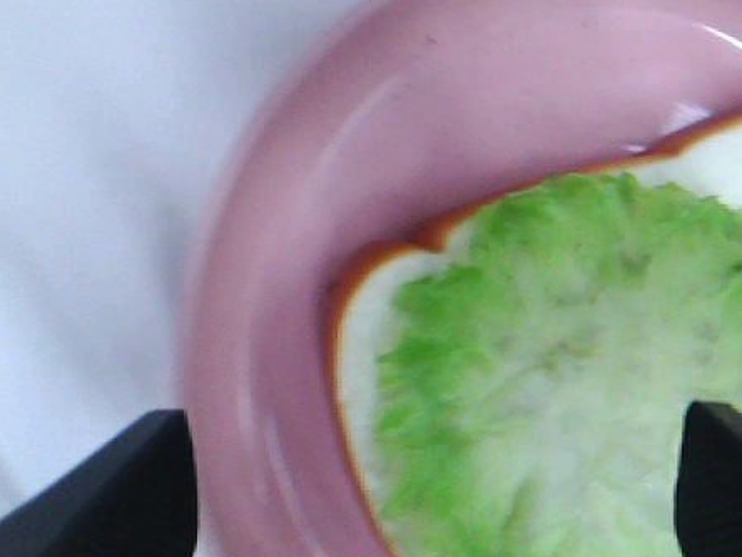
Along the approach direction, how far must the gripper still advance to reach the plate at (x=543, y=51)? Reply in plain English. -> Moving straight along its axis, the tool tip reaches the level of the plate at (x=543, y=51) after 10.3 cm.
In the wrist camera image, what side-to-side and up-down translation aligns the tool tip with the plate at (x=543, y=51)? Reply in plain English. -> Relative to where the gripper currently aims, the plate at (x=543, y=51) lies 2.8 cm right and 4.6 cm up.
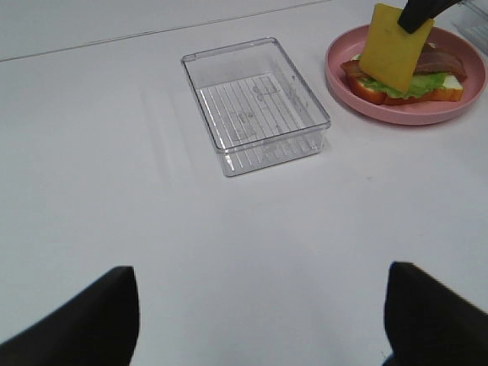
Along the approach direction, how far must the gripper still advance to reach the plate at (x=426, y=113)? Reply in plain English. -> Moving straight along its axis, the tool tip reaches the level of the plate at (x=426, y=113) after 39.1 cm.
